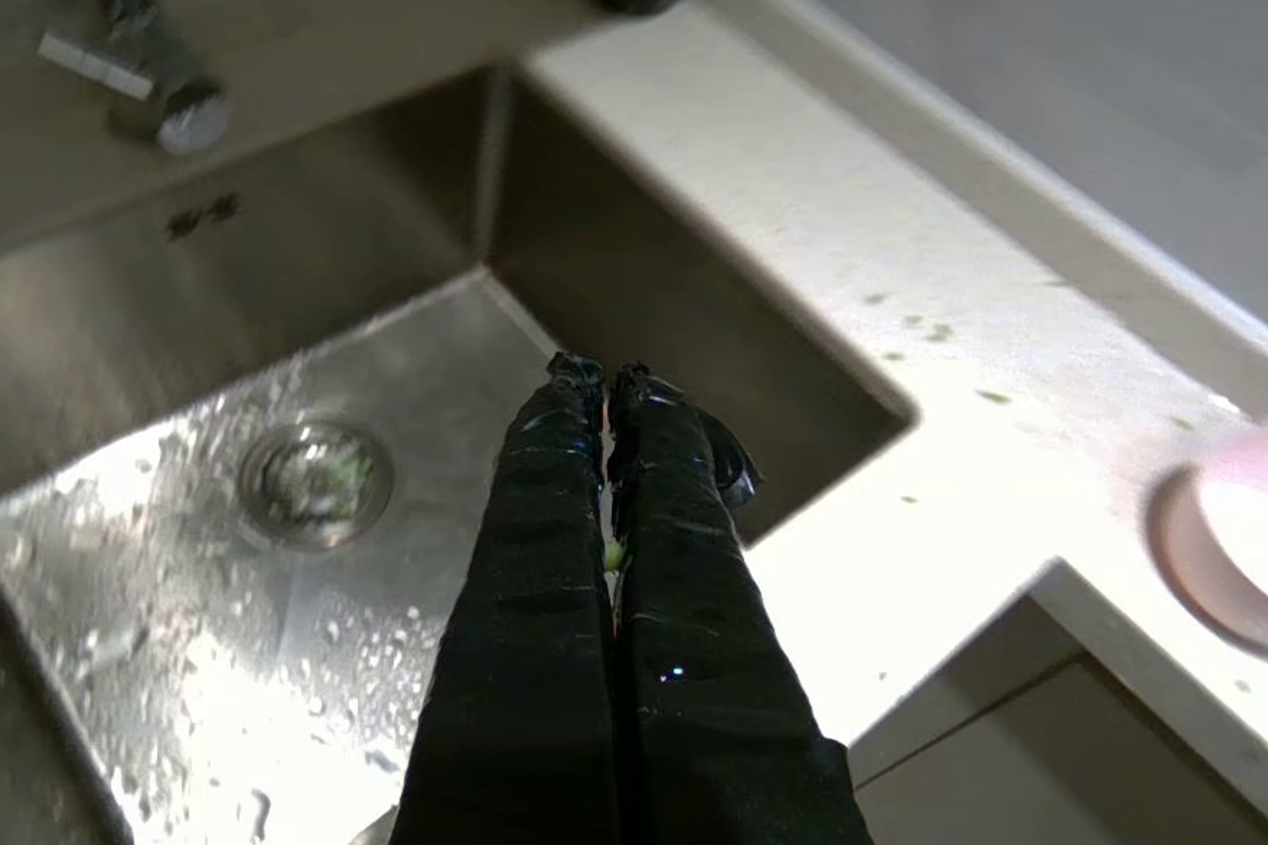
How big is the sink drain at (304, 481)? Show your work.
Actual size ≈ 11.4 cm
Opposite edges: (241, 469), (386, 498)
Size in pixels = √((386 - 241)² + (498 - 469)²) = 148 px
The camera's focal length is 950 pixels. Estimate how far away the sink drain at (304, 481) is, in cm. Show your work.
Distance from the camera = focal length × actual size / size in pixels = 950 × 11.4 / 148 = 73.2 cm
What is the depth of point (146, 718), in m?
0.627
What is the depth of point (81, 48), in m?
0.500
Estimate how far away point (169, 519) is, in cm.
69.8
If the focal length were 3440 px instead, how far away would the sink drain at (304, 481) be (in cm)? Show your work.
Distance from the camera = focal length × actual size / size in pixels = 3440 × 11.4 / 148 = 265.0 cm
